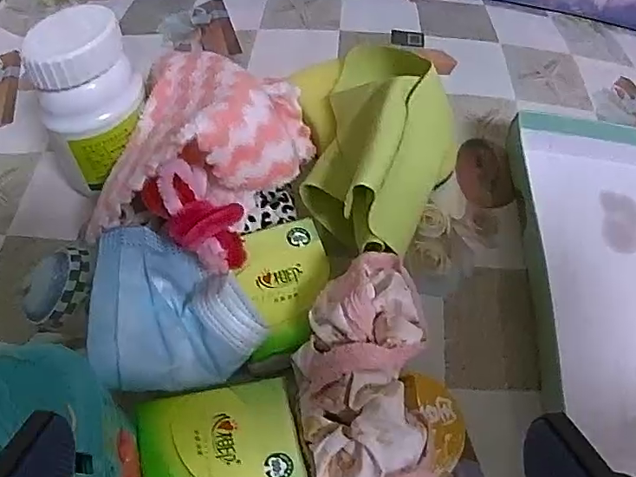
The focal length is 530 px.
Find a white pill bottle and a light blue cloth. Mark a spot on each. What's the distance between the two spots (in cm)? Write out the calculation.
White pill bottle: pixel (79, 68), depth ≈ 21.6 cm
Light blue cloth: pixel (165, 327), depth ≈ 21.4 cm
Difference in the image plane ≈ 12.3 cm
Depth difference = 21.6 - 21.4 = 0.2 cm
Total distance = √(difference in the image plane² + depth difference²) = √(12.3² + 0.2²) = 12.3 cm
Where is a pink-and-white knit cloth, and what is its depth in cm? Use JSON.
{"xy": [209, 112], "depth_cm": 20.5}
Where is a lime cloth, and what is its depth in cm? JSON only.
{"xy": [382, 127], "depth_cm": 23.1}
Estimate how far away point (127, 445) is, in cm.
17.5
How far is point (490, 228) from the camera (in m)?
0.28
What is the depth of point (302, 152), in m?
0.25
